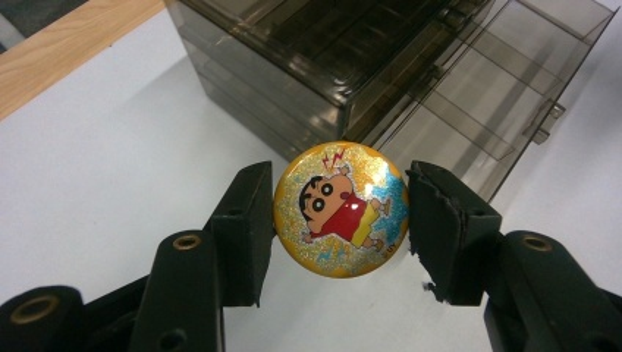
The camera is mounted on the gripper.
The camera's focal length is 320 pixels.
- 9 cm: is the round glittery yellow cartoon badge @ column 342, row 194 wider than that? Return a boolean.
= false
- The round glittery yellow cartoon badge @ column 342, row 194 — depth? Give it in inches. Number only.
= 3.4
